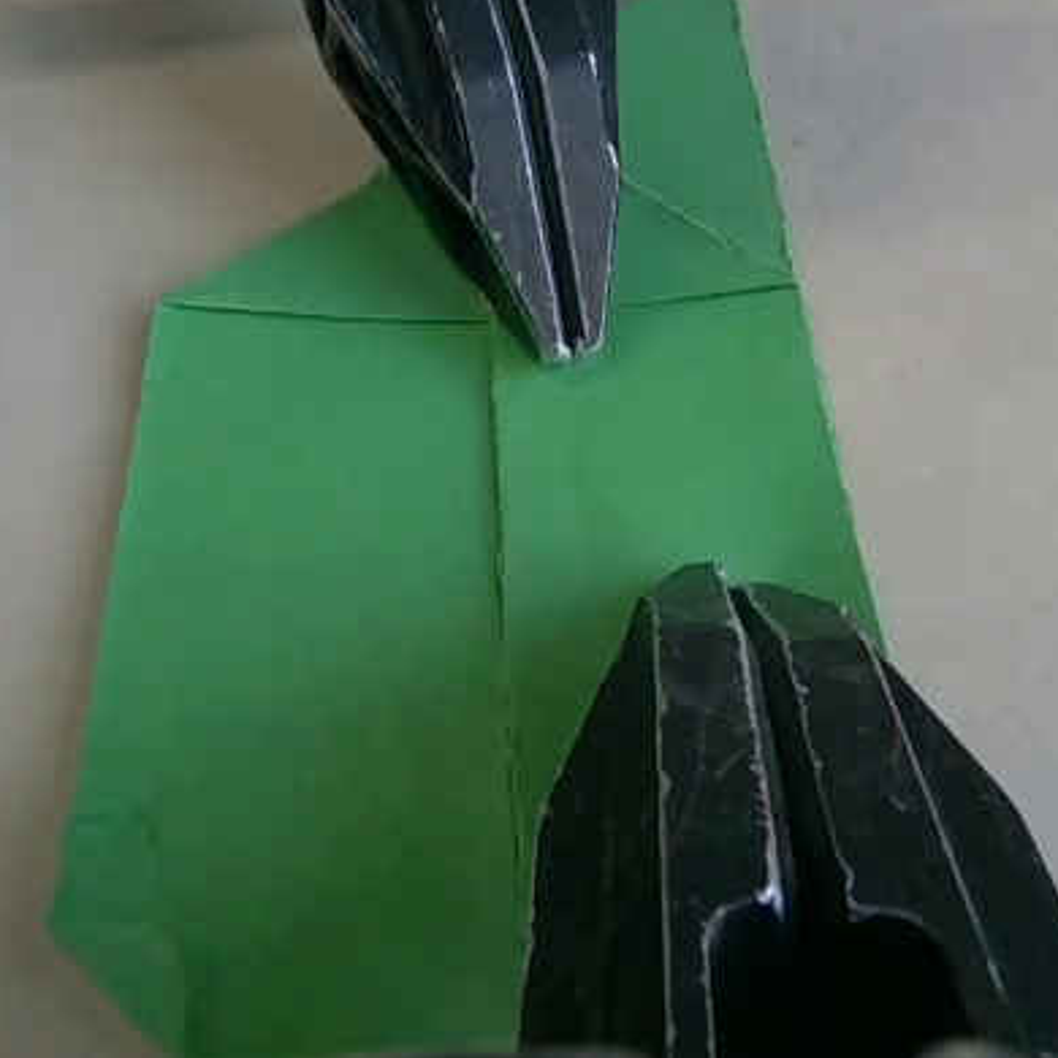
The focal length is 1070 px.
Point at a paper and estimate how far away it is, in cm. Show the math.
Position in the image: (394, 530)
Endpoints: (66, 845), (813, 367)
Size in pixels = sqrt((813 - 66)^2 + (845 - 367)^2) = 887 px
Physical size: about 8.8 cm
Depth = focal length * physical size / size in pixels = 1070 * 8.8 / 887 = 10.6 cm
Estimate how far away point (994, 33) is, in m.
0.15
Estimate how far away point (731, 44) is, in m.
0.14
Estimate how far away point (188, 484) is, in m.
0.11
